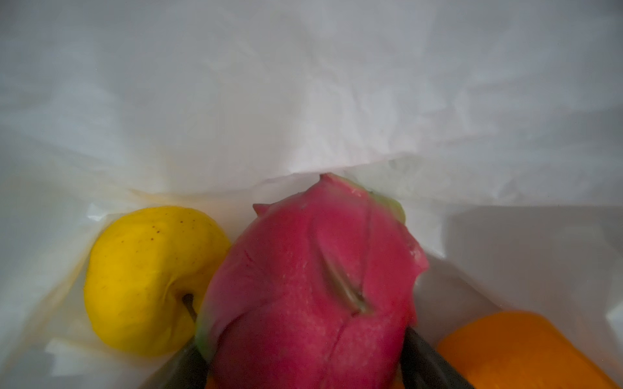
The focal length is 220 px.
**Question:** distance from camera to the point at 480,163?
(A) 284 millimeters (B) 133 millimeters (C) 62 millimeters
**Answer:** (B) 133 millimeters

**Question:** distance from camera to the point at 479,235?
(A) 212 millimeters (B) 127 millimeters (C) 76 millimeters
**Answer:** (B) 127 millimeters

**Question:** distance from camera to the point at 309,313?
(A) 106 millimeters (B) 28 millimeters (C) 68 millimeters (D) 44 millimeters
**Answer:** (C) 68 millimeters

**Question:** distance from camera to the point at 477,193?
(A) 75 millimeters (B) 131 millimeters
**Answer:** (B) 131 millimeters

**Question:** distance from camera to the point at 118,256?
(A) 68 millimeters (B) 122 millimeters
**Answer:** (B) 122 millimeters

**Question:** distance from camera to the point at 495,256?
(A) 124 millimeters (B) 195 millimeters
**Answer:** (A) 124 millimeters

